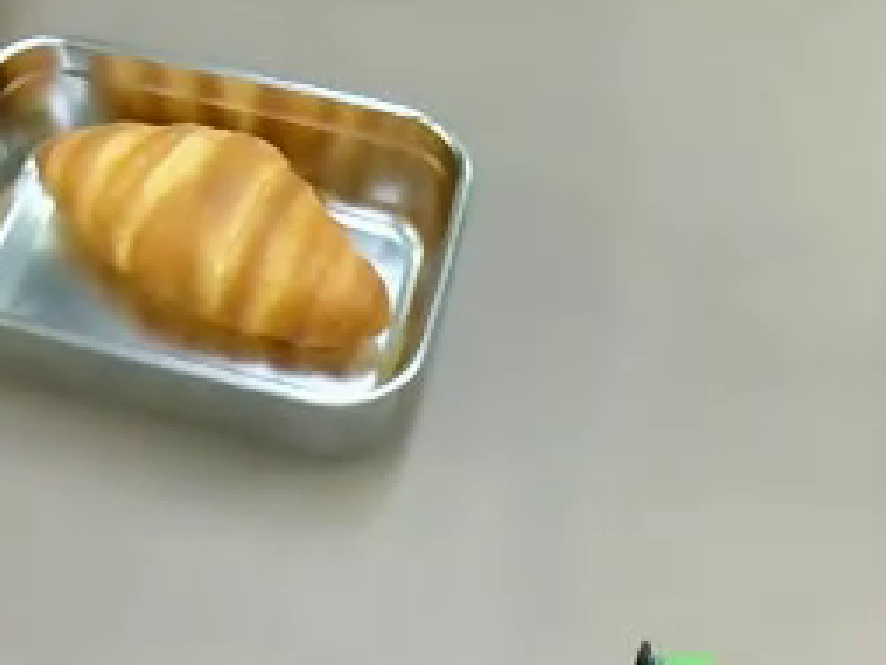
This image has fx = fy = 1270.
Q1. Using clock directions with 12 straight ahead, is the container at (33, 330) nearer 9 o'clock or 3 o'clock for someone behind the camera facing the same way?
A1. 9 o'clock

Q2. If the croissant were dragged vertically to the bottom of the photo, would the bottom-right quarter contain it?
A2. no

